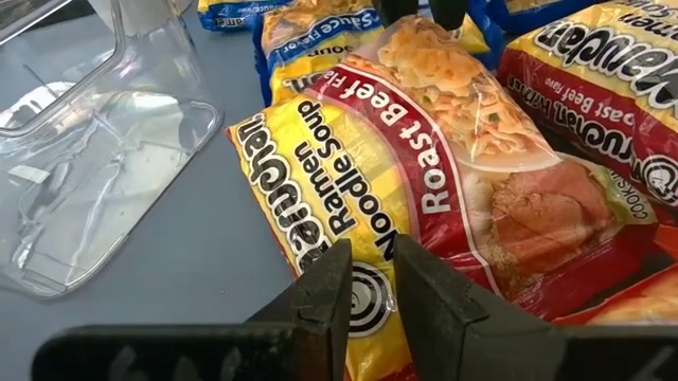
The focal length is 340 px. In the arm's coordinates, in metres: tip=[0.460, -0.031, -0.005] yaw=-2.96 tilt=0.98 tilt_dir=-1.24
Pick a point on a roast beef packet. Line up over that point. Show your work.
Roast beef packet: pixel (445, 201)
Spot straight below the gripper: (373, 253)
Error right in the image ≈ 0.025 m
Error up in the image ≈ 0.012 m
Image right, in the arm's axes = (cos(yaw), sin(yaw)) = (cos(-2.96), sin(-2.96)) = (-0.984, -0.181)
Image up, in the arm's axes = (-sin(yaw), cos(yaw)) = (0.181, -0.984)
Move = error right · image right + error up · image up = 0.025 · (-0.984, -0.181) + 0.012 · (0.181, -0.984) = (-0.022, -0.016) m
Target = tip + move = (0.460, -0.031) + (-0.022, -0.016) = (0.438, -0.047) m
Length of the move = √((-0.022)² + (-0.016)²) = 0.027 m
Lined up before moving (within 0.02 m)? 0.027 ≥ 0.02, so no
